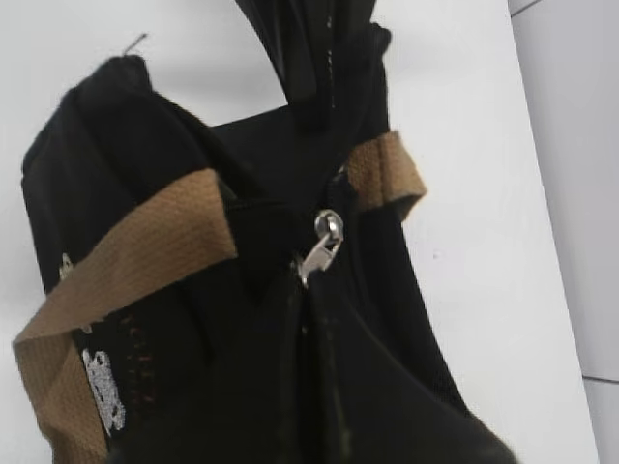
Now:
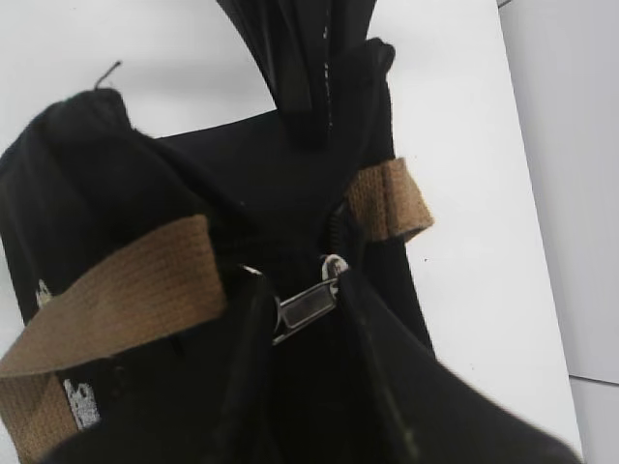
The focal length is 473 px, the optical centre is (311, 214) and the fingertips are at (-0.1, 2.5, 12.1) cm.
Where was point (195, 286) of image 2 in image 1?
[206, 231]
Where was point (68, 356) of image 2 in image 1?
[89, 313]
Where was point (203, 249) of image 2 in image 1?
[213, 199]
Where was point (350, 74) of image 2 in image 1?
[351, 58]
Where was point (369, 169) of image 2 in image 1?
[367, 143]
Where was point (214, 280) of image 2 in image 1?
[223, 226]
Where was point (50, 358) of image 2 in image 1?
[73, 317]
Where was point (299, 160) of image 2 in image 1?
[305, 143]
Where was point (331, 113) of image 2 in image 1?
[333, 96]
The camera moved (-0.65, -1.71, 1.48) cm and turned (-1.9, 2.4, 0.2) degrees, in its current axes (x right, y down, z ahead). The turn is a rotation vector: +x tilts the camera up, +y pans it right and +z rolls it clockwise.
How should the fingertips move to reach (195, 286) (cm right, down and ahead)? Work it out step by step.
Same point in image 1: (206, 231)
Lens distortion: small
With the camera's turn undone = (206, 231) rotated by (1.9, -2.4, -0.2) degrees = (185, 216)
Parallax in y = 216 - 286 = -70 px
Pixels from centre = 216 - 214 = 2 px
Depth = (focal length * move down - pixels from centre * move ahead) / parallax = (473 * (-1.71) - 2 * 1.48) / (-70) = (-808.83 - 2.96) / (-70) = -811.79 / (-70) = 11.6 cm
Right of the camera = (x - centre x) * depth / focal length = (195 - 311) * 11.6 / 473 = -2.8 cm
Down from the camera = (y - centre y) * depth / focal length = (286 - 214) * 11.6 / 473 = 1.8 cm
Offset = (right, down, depth) - fingertips = (-2.8, 1.8, 11.6) - (-0.1, 2.5, 12.1) = (-2.7, -0.7, -0.5) cm
If I closed now, would that point be between the fingertips? maybe
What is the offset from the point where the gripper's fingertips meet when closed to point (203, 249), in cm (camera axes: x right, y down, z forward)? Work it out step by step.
Same point in image 1: (213, 199)
Lens distortion: small
With the camera's turn undone = (213, 199) rotated by (1.9, -2.4, -0.2) degrees = (192, 183)
Parallax in y = 183 - 249 = -66 px
Pixels from centre = 183 - 214 = -31 px
Depth = (focal length * move down - pixels from centre * move ahead) / parallax = (473 * (-1.71) - (-31) * 1.48) / (-66) = (-808.83 - (-45.88)) / (-66) = -762.95 / (-66) = 11.6 cm
Right of the camera = (x - centre x) * depth / focal length = (203 - 311) * 11.6 / 473 = -2.6 cm
Down from the camera = (y - centre y) * depth / focal length = (249 - 214) * 11.6 / 473 = 0.9 cm
Offset = (right, down, depth) - fingertips = (-2.6, 0.9, 11.6) - (-0.1, 2.5, 12.1) = (-2.5, -1.6, -0.5) cm
If I closed now, would that point be between the fingertips? maybe
